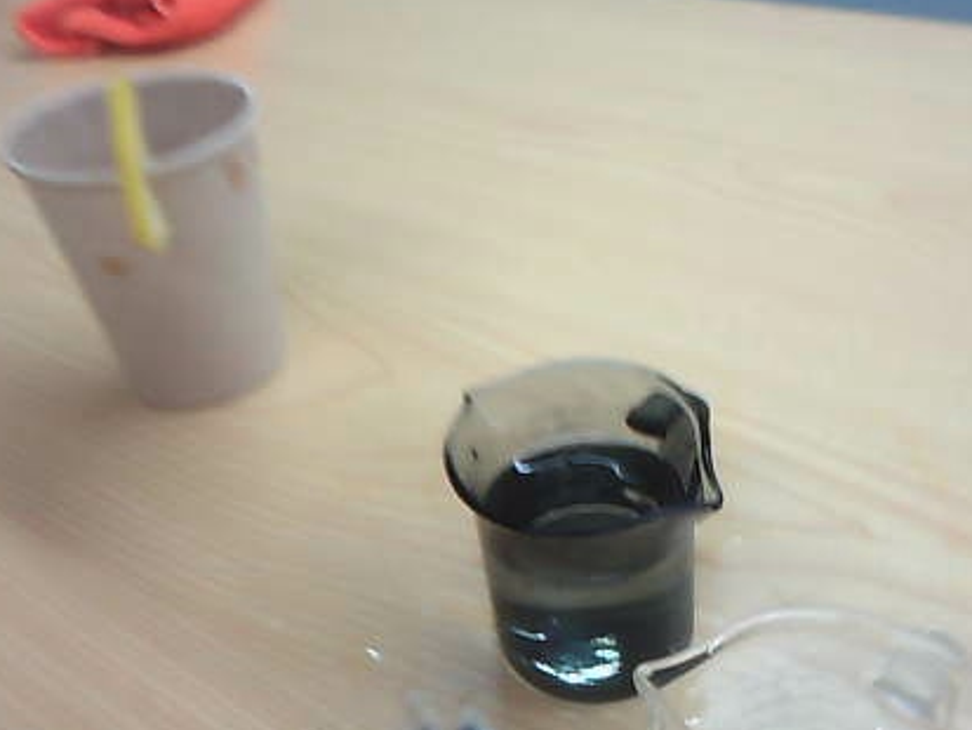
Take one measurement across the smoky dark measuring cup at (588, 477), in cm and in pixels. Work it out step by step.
Physical span: about 7.2 cm
Edge pixels: (554, 364), (645, 659)
Span in pixels = sqrt((645 - 554)^2 + (659 - 364)^2) = 309 px
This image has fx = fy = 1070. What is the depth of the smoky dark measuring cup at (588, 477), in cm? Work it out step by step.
Distance from the camera = focal length * physical span / span in pixels = 1070 * 7.2 / 309 = 24.9 cm
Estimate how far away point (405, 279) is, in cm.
41.4
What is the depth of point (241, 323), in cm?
34.6
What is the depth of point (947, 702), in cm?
24.5
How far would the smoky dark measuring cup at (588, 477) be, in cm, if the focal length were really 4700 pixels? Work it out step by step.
Distance from the camera = focal length * physical span / span in pixels = 4700 * 7.2 / 309 = 109.5 cm
